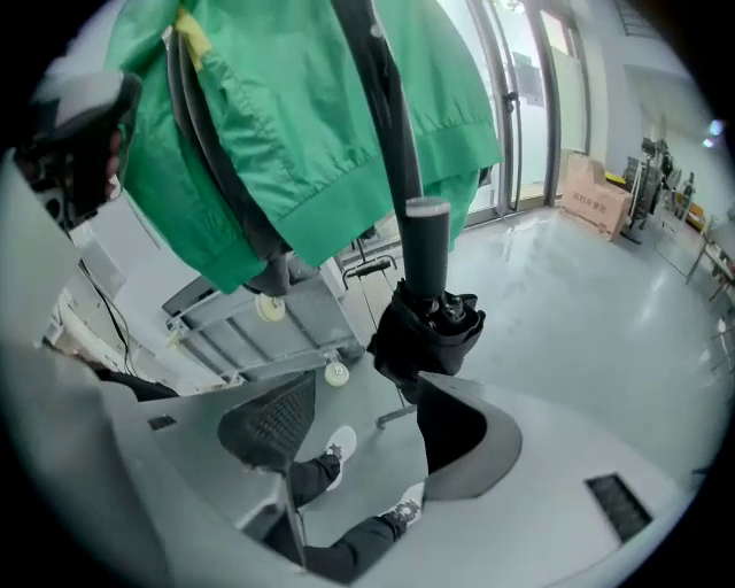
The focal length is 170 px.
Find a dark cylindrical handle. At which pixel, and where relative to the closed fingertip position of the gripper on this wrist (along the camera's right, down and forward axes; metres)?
[427, 248], offset (0.048, -0.082, 0.007)

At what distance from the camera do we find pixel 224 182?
157 millimetres

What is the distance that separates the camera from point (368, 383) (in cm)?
81.1

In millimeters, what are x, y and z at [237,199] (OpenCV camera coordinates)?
(-170, -119, 177)

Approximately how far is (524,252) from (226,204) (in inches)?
71.13

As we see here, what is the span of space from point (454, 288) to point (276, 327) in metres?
1.124

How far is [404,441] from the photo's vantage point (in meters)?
0.575

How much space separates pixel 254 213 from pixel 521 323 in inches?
48.55

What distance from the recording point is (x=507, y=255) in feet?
3.910

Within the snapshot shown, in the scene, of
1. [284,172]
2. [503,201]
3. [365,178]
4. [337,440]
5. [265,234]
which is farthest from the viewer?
[503,201]

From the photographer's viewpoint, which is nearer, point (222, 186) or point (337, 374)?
point (222, 186)

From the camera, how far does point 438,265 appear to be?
124 mm

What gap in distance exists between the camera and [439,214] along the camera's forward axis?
9.7 cm

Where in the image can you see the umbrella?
[427,326]

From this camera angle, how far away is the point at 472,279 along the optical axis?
1.147 metres

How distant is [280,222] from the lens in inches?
6.68

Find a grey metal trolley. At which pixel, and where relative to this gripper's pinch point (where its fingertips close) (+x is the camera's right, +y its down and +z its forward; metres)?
(258,326), offset (-0.490, 0.110, 0.598)

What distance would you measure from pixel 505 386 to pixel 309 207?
3.253 ft

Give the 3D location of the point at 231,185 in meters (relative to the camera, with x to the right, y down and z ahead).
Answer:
(-0.171, -0.132, 0.163)

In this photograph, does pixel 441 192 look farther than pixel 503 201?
No
